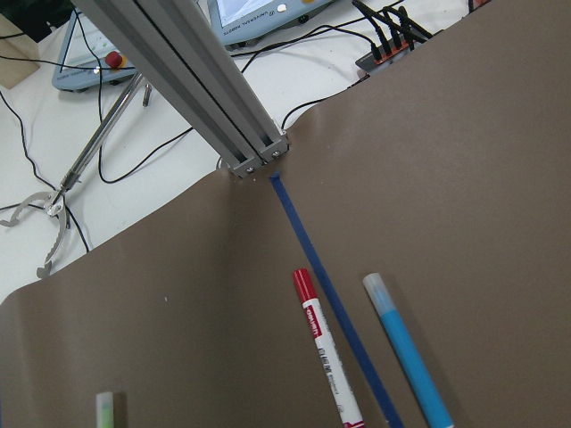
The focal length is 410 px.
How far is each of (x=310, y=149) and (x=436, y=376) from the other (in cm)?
24.9

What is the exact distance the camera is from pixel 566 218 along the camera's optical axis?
33.4 centimetres

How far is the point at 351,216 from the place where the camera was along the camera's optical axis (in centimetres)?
40.0

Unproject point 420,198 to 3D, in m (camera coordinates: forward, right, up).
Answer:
(0.383, 0.125, 0.013)

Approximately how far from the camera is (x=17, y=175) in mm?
786

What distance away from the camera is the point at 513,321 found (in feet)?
1.05

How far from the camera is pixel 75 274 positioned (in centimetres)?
49.7

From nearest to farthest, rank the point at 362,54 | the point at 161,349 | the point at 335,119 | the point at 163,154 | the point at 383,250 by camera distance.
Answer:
the point at 383,250 < the point at 161,349 < the point at 335,119 < the point at 362,54 < the point at 163,154

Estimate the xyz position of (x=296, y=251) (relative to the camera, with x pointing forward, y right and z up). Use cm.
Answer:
(40.7, 1.1, -3.8)

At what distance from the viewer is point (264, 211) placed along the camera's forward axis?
0.43m

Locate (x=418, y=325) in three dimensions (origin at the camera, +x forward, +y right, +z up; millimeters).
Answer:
(343, 111, -94)

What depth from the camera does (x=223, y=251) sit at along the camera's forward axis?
0.44m

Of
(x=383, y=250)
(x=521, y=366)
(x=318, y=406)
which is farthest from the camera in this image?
(x=383, y=250)

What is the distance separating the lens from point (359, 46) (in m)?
0.61

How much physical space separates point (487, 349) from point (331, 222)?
0.560 feet

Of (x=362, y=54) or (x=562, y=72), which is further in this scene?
(x=362, y=54)

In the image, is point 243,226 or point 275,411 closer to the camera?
point 275,411

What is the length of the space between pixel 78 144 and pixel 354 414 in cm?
67.6

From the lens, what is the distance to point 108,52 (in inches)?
30.58

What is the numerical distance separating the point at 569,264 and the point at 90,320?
1.548ft

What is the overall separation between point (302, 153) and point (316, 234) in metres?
0.09

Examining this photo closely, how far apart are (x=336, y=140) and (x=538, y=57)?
20.6cm
